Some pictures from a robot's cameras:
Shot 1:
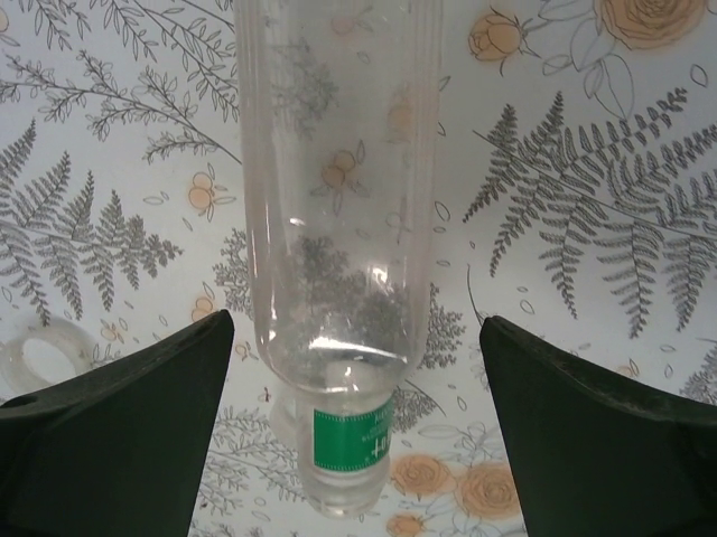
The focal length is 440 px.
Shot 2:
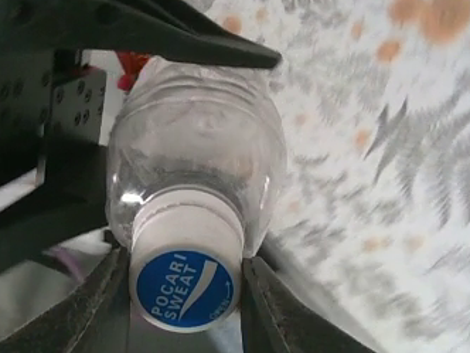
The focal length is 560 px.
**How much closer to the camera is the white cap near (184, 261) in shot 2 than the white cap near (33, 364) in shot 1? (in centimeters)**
10.0 centimetres.

